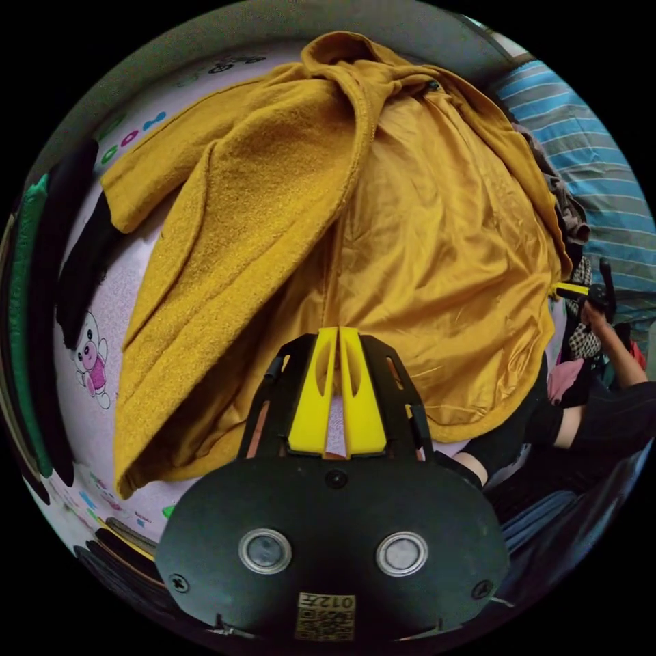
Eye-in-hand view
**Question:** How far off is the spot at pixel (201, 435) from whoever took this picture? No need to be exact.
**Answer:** 16 cm

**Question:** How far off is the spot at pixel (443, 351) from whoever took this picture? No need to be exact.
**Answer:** 20 cm

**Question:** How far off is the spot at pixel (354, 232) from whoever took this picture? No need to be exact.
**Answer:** 17 cm

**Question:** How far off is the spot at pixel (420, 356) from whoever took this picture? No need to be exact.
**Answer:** 19 cm

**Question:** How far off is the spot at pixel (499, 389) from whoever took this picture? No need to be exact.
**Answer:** 22 cm

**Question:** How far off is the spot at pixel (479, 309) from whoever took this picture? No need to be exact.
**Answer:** 21 cm

